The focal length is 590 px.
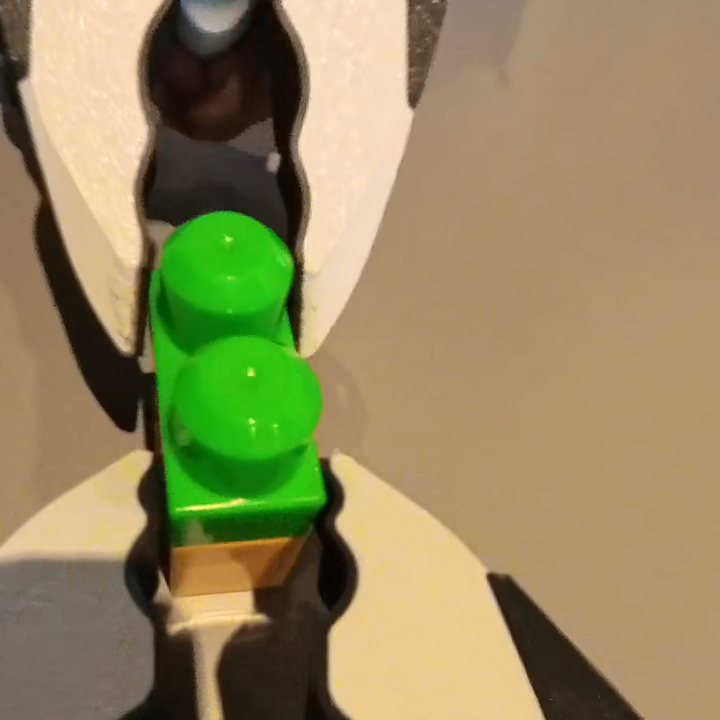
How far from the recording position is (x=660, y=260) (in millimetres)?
287

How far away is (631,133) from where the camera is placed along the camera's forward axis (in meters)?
0.339

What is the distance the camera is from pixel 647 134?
1.122 ft

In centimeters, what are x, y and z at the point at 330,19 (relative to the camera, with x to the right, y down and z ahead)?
(-1.0, -6.5, 14.2)

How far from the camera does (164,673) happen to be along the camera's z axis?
0.434ft

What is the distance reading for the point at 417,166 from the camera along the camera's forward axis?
0.942 feet

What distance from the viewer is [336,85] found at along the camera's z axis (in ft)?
0.464

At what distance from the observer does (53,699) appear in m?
0.056

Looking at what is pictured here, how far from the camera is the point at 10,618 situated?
0.217ft

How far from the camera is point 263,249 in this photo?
0.122 m
